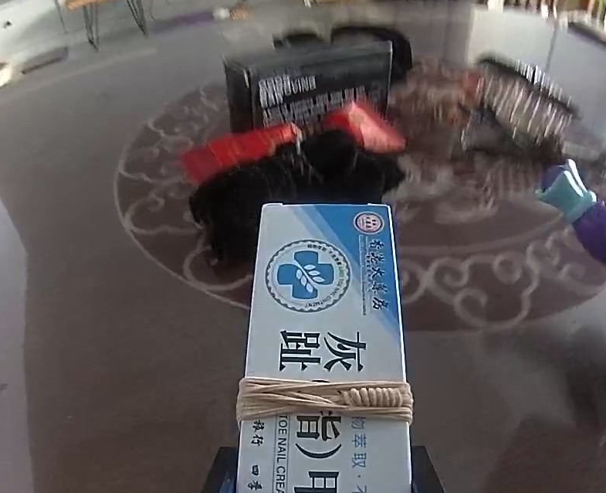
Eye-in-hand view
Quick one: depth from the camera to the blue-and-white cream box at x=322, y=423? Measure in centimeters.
10.1 cm
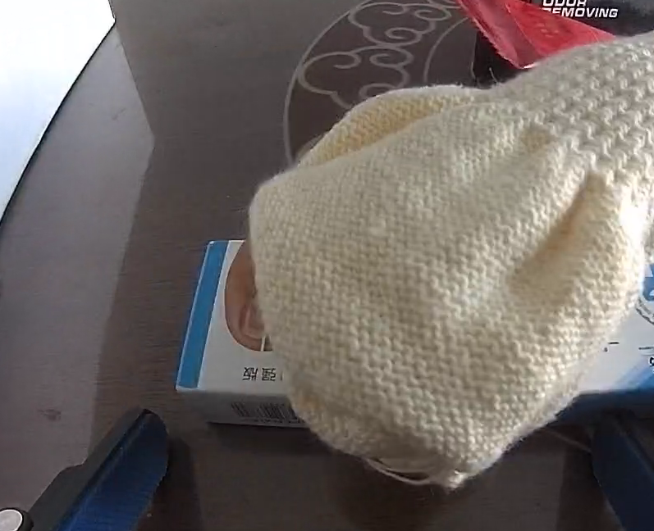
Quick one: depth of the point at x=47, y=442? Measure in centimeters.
12.7 cm
